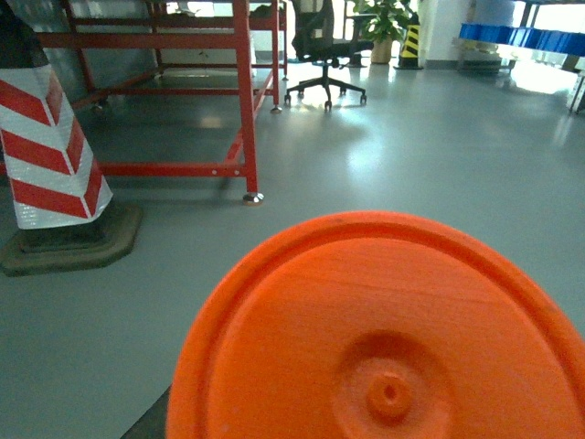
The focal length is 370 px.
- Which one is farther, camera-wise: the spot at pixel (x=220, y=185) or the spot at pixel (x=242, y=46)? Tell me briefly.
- The spot at pixel (x=220, y=185) sits farther back.
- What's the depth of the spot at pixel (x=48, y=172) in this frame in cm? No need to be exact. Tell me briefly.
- It's 101 centimetres away.
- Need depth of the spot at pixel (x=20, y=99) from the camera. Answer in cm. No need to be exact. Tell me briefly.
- The spot at pixel (x=20, y=99) sits about 93 centimetres away.
